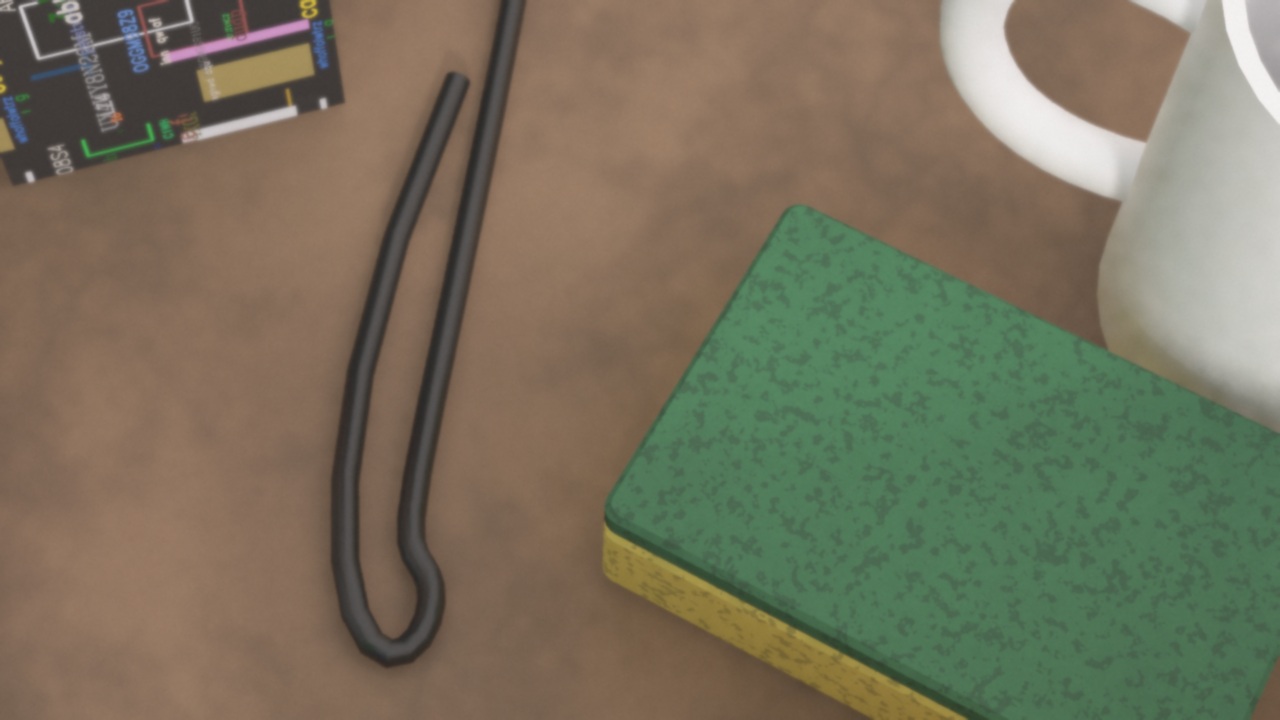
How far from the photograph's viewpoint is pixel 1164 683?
32.8 cm

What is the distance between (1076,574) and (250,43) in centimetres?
15.5

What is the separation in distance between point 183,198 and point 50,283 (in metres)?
0.026

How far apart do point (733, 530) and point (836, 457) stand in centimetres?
1.9

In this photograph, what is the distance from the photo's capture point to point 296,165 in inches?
15.46

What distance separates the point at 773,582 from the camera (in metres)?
0.333

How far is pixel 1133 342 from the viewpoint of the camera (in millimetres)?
369

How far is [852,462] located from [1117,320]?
59 mm

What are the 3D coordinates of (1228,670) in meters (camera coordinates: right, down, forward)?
(0.083, 0.044, 0.329)

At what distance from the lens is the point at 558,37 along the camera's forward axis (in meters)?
0.406

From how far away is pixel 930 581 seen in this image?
33.4cm

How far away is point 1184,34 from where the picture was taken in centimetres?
41.0

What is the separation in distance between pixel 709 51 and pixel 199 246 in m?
0.094

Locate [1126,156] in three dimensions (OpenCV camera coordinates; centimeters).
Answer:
(7.7, -3.2, 36.8)

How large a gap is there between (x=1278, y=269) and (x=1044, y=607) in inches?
2.27

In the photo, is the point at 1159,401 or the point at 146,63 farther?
the point at 146,63

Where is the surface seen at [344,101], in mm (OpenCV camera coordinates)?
(-50, -44, 397)

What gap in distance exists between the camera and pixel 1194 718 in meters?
0.325

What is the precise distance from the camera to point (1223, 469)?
0.343m
